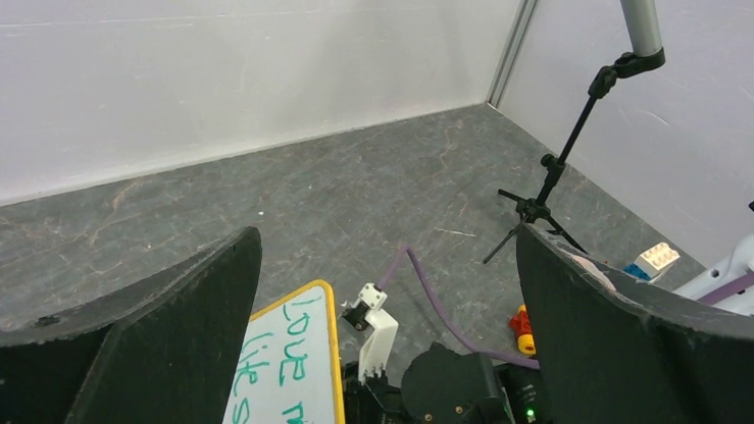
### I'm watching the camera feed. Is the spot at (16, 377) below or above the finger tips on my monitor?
below

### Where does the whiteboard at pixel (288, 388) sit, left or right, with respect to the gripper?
left

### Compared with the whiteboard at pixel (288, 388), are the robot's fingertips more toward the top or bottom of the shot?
top

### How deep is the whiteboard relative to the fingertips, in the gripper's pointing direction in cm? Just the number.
1.6

